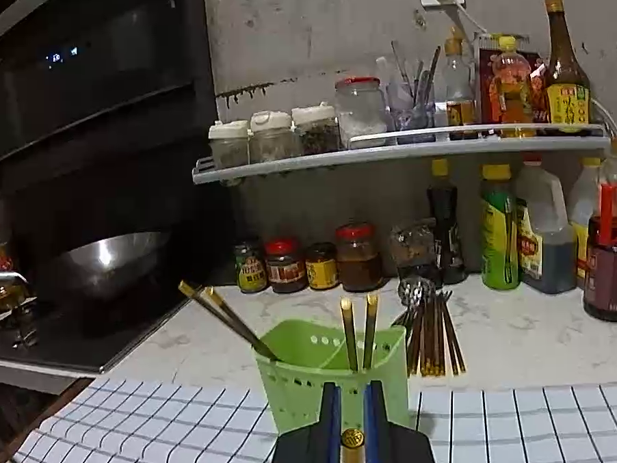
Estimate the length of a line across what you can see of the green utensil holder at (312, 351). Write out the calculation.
Real span ≈ 14.1 cm
Edge pixels: (261, 377), (406, 369)
Span in the image = √((406 − 261)² + (377 − 369)²) = 145 px
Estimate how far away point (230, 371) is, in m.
0.63
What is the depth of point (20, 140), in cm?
91.1
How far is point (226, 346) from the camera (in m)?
0.71
